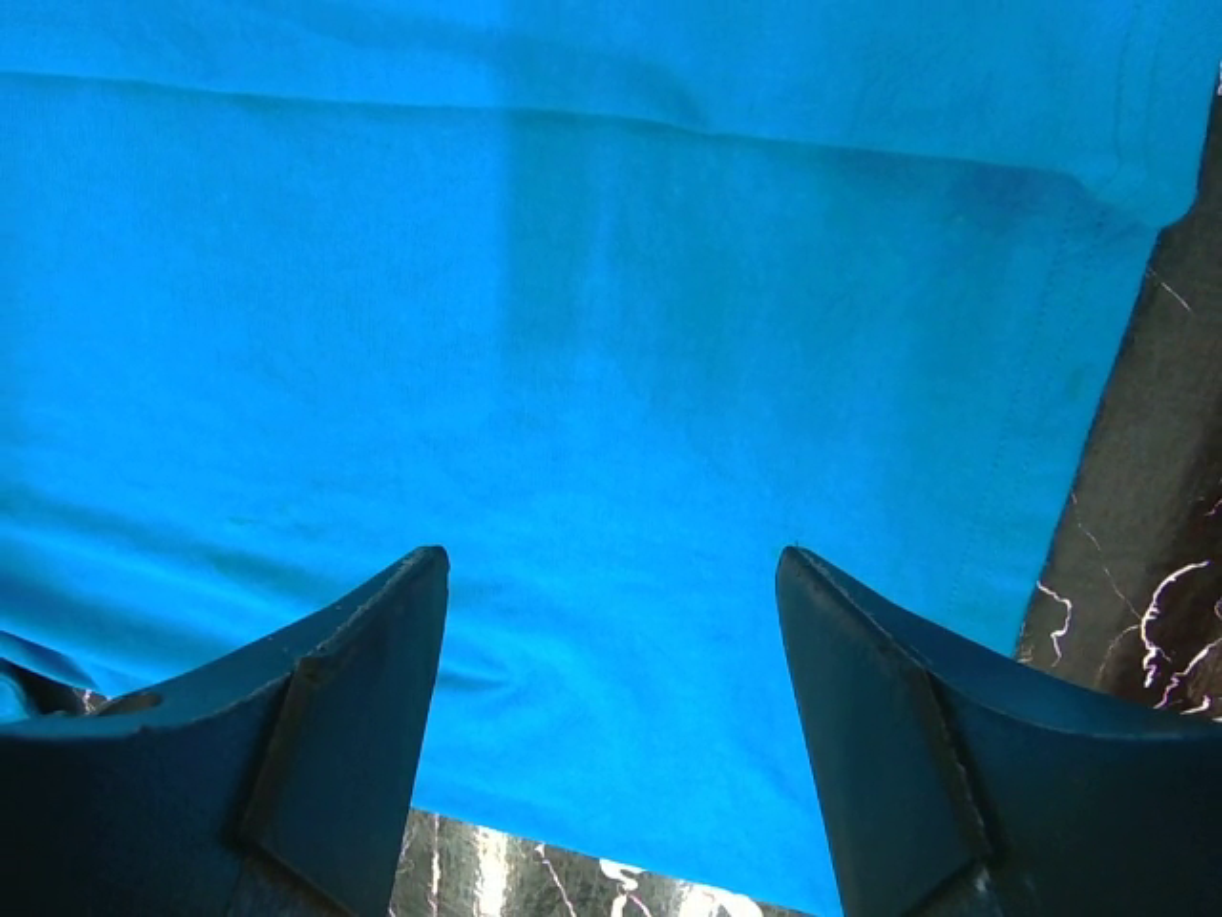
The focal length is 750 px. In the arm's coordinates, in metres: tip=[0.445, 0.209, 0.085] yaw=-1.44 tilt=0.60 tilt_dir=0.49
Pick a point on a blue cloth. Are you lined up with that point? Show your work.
Blue cloth: at (617, 300)
Where the gripper would land if lowered vertically: (670, 459)
Error right in the picture: about -0.014 m
Error up in the picture: about 0.044 m
Picture right, in the arm's axes = (cos(yaw), sin(yaw)) = (cos(-1.44), sin(-1.44)) = (0.130, -0.991)
Picture up, in the arm's axes = (-sin(yaw), cos(yaw)) = (0.991, 0.130)
Move = error right * picture right + error up * picture up = -0.014 * (0.130, -0.991) + 0.044 * (0.991, 0.130) = (0.042, 0.020) m
Goal = tip + move = (0.445, 0.209) + (0.042, 0.020) = (0.487, 0.229) m
Distance to move = sqrt(0.042^2 + 0.020^2) = 0.047 m
Lined up (within 0.02 m)? 0.047 >= 0.02, so no
